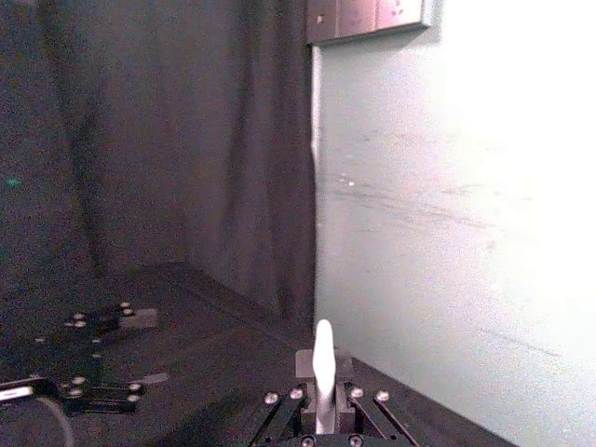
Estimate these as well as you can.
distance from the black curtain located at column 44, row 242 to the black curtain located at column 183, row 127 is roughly 34 centimetres
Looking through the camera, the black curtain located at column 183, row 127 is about 76 centimetres away.
